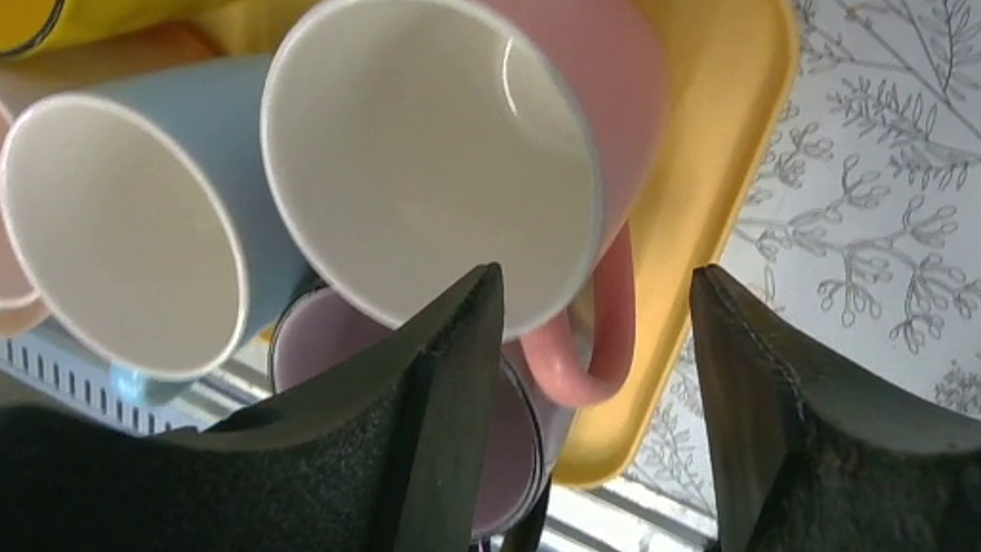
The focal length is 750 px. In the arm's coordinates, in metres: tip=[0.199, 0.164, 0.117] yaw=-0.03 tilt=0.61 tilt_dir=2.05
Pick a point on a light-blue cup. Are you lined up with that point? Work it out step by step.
Light-blue cup: pixel (142, 216)
Spot straight below the gripper: (619, 249)
Error right in the picture: about -0.160 m
Error up in the picture: about -0.017 m, ignoring height (the point only appears above the landing spot because of the viewpoint)
Picture right, in the arm's axes = (cos(yaw), sin(yaw)) = (cos(-0.03), sin(-0.03)) = (1.000, -0.030)
Picture up, in the arm's axes = (-sin(yaw), cos(yaw)) = (0.030, 1.000)
Move = error right * picture right + error up * picture up = -0.160 * (1.000, -0.030) + (-0.017) * (0.030, 1.000) = (-0.161, -0.012) m
Target = tip + move = (0.199, 0.164) + (-0.161, -0.012) = (0.038, 0.152) m
Distance to move = sqrt((-0.161)^2 + (-0.012)^2) = 0.161 m
Lined up (within 0.02 m)? 0.161 >= 0.02, so no
